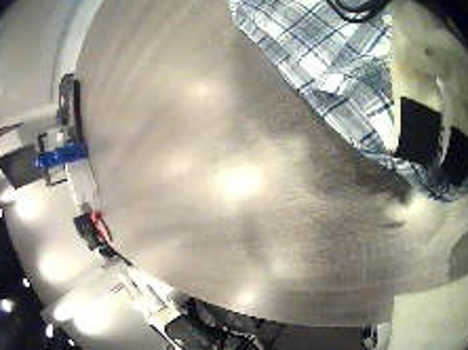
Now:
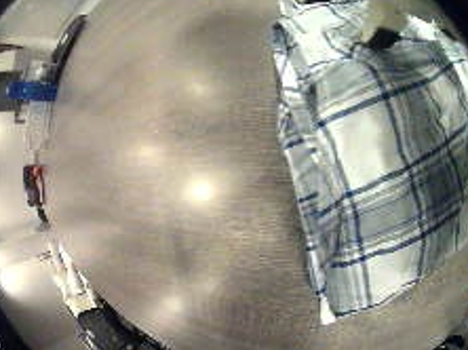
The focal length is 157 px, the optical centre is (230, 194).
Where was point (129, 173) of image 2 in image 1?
[201, 186]
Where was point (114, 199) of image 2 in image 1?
[193, 208]
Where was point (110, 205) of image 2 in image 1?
[190, 214]
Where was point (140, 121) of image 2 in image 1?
[196, 148]
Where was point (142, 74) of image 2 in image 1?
[180, 114]
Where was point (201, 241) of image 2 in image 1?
[269, 213]
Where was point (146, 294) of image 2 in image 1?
[235, 272]
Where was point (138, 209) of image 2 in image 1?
[216, 209]
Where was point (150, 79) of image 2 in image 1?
[190, 116]
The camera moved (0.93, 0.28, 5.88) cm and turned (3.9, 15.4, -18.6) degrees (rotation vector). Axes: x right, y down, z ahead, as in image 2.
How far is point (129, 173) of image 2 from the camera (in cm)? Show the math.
Same point in image 1: (201, 186)
Lens distortion: too large to triangulate
Depth by eye ~ 14.3 cm
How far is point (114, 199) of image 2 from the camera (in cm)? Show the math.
Same point in image 1: (193, 208)
Lens distortion: too large to triangulate
Depth by eye ~ 16.0 cm
